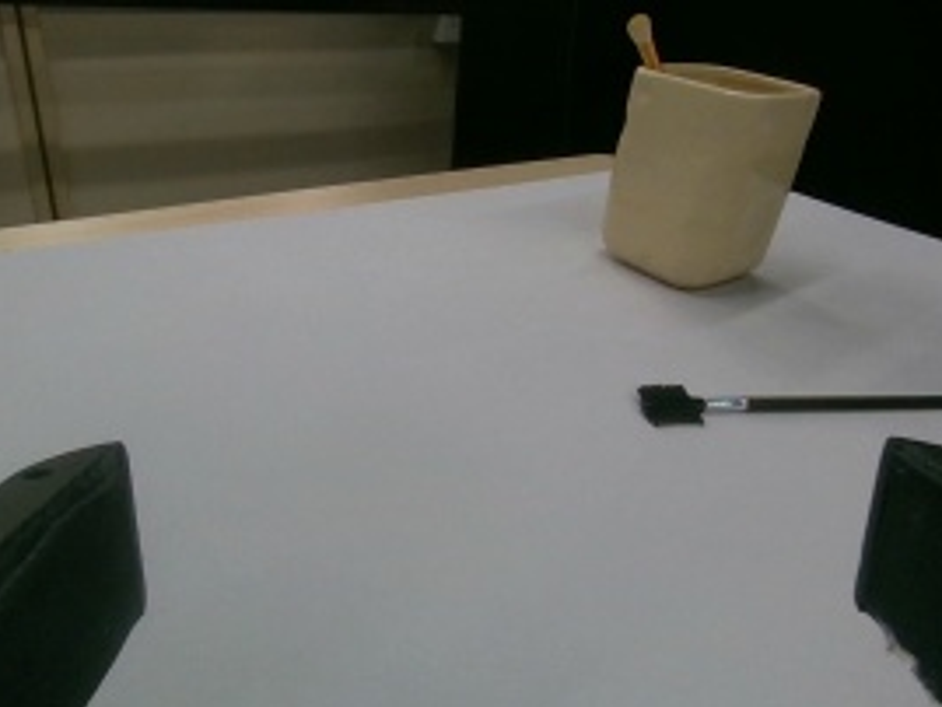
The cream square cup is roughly 9.7 centimeters across.
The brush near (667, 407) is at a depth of 32.6 centimeters.
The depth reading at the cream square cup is 39.0 centimeters.
